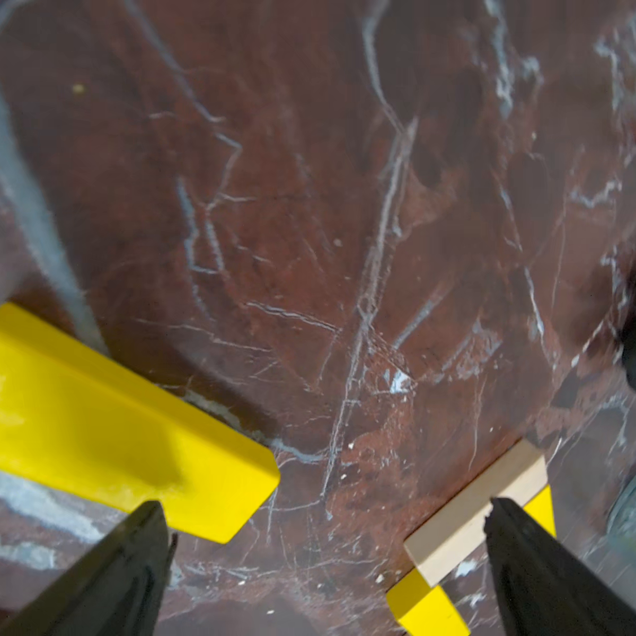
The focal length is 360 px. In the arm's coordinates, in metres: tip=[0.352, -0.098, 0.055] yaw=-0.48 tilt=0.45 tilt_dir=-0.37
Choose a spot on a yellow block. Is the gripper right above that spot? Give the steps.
Yellow block: pixel (33, 407)
Going straight down, the gripper lands at: (276, 417)
Gap right in the image ≈ -0.060 m
Gap up in the image ≈ 0.034 m
Image right, in the arm's axes = (cos(yaw), sin(yaw)) = (cos(-0.48), sin(-0.48)) = (0.887, -0.462)
Image up, in the arm's axes = (-sin(yaw), cos(yaw)) = (0.462, 0.887)
Move = gap right × image right + gap up × image up = -0.060 × (0.887, -0.462) + 0.034 × (0.462, 0.887) = (-0.038, 0.058) m
Goal = tip + move = (0.352, -0.098) + (-0.038, 0.058) = (0.314, -0.040) m
Length of the move = √((-0.038)² + 0.058²) = 0.069 m
Lined up (within 0.02 m)? 0.069 ≥ 0.02, so no
